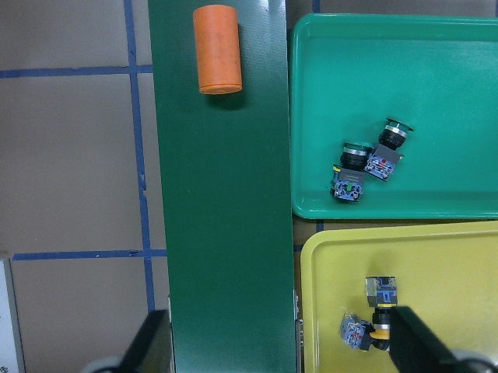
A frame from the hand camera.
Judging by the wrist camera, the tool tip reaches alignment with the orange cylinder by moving up.
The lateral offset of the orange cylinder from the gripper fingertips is 4.8 cm to the left.
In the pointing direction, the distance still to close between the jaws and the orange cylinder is 22.3 cm.
